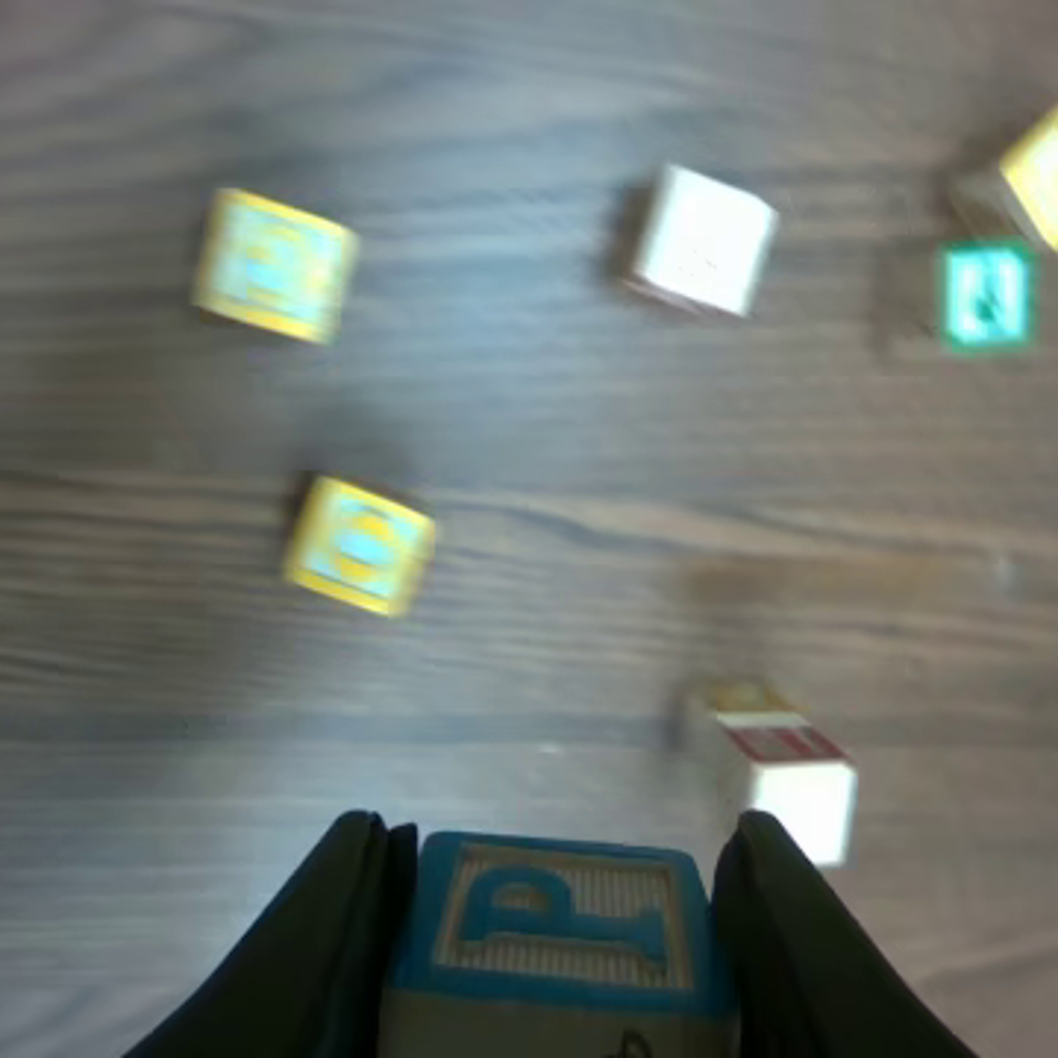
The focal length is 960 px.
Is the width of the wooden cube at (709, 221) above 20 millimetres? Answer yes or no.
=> yes
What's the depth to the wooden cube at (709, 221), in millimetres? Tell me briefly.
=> Estimated at 256 millimetres.
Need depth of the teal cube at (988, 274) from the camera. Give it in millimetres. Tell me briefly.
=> Somewhere near 276 millimetres.
